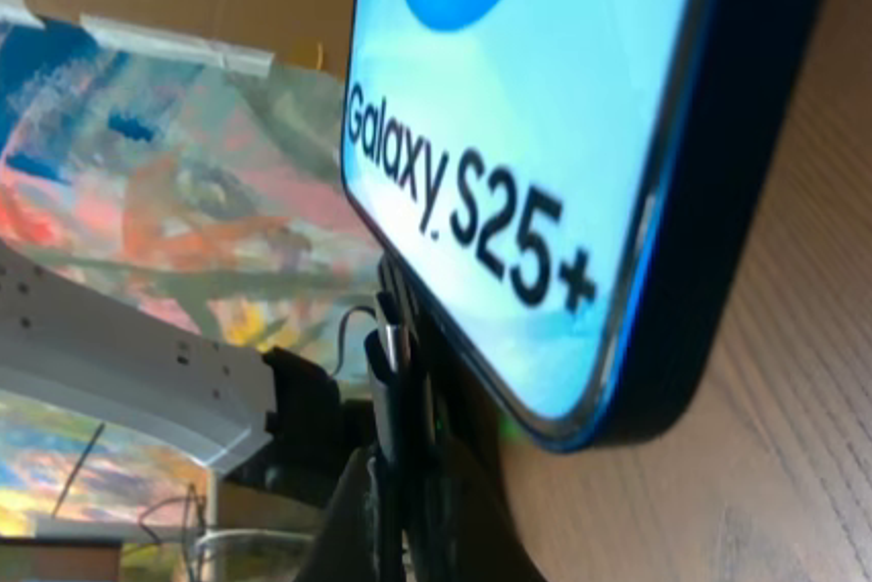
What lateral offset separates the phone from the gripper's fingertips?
1.4 cm to the right
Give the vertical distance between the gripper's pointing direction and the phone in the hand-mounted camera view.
6.7 cm up
